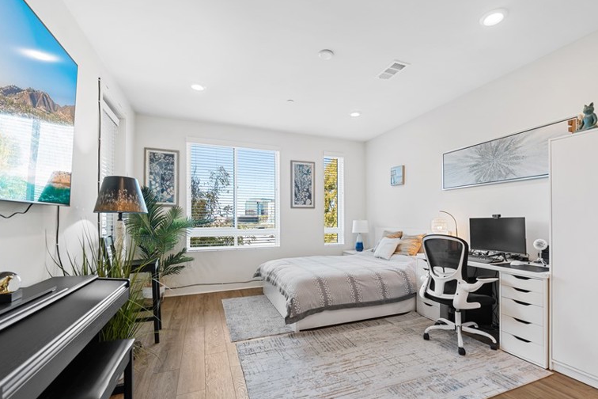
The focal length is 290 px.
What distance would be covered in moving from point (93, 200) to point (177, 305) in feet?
6.29

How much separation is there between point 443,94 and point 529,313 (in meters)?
2.67

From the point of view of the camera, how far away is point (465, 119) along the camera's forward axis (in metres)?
3.51

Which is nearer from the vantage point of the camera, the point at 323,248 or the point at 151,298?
the point at 151,298

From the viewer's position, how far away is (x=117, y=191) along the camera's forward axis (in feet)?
7.96

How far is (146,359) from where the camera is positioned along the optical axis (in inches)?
97.7

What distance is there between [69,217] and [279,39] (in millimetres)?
2165

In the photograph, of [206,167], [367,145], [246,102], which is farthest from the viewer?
[367,145]

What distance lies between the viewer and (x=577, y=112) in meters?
2.35

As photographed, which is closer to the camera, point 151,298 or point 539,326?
point 539,326

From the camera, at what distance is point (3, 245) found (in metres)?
1.55

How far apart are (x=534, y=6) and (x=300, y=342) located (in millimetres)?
3309

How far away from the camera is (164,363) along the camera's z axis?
238 centimetres

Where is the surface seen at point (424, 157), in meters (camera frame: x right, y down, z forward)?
(1.90, -0.62, 4.22)

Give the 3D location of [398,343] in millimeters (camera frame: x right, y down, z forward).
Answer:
(933, 1343, 2519)

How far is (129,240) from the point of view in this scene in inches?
145

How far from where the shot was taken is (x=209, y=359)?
244 centimetres

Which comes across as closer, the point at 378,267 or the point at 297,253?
the point at 378,267

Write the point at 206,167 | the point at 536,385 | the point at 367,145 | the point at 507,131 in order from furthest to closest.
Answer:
the point at 367,145 > the point at 206,167 > the point at 507,131 > the point at 536,385

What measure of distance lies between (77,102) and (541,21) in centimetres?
366

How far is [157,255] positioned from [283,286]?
59.1 inches

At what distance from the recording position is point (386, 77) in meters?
3.21

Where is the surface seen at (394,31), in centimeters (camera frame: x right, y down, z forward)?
(81, -137, 242)
